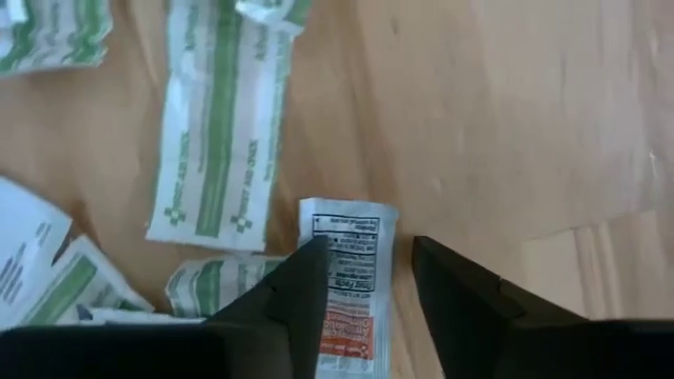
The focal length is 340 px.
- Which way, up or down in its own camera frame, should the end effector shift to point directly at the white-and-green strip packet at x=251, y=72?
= up
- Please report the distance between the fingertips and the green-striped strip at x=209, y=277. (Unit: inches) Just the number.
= 2.0
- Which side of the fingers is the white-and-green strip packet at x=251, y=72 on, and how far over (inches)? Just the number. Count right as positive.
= -1.3
